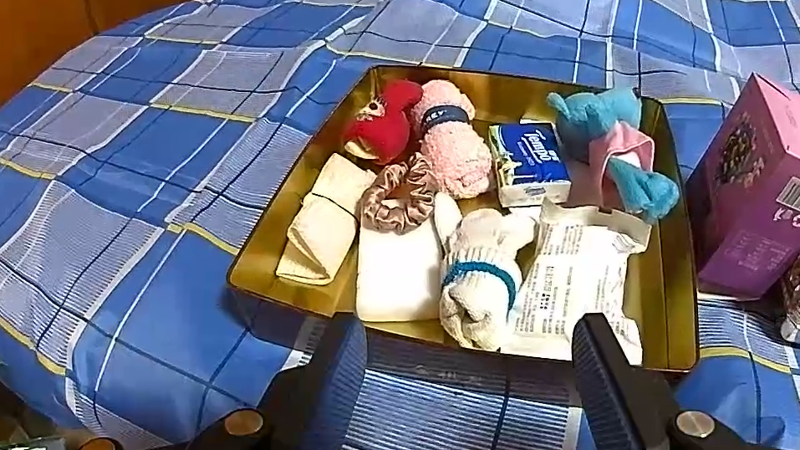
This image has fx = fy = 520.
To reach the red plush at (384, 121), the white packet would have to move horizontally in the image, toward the left.
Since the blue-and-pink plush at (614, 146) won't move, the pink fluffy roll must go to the right in the image to meet it.
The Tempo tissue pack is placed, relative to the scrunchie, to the right in this shot.
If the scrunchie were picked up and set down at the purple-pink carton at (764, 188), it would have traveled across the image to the right.
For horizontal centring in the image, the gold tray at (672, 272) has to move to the left.
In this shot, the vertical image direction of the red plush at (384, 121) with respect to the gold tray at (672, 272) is up.
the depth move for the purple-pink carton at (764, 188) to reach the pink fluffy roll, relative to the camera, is farther
